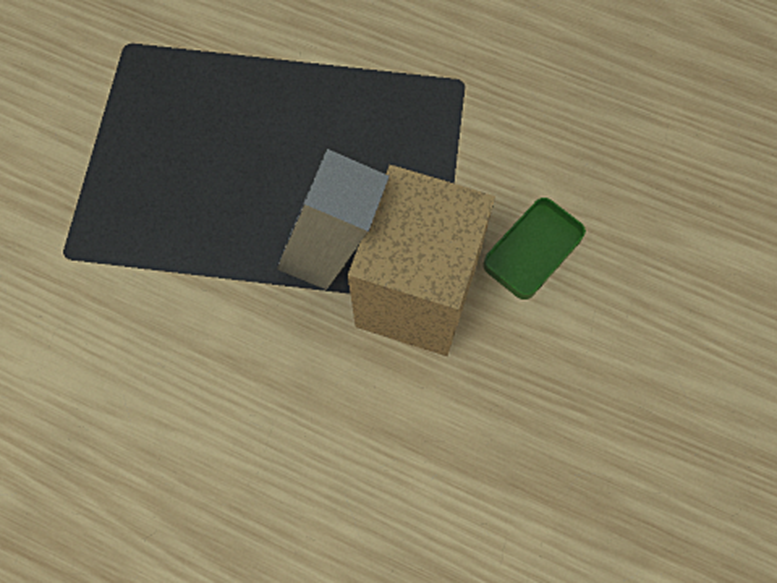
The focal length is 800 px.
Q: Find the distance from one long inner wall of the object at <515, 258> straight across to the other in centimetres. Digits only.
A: 5
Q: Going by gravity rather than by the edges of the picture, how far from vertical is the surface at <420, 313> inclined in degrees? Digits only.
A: 0
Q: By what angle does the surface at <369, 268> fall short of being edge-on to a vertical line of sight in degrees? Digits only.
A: 90
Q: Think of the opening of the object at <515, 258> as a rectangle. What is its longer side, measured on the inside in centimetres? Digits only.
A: 8
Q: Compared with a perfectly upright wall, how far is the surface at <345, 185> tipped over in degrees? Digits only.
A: 74
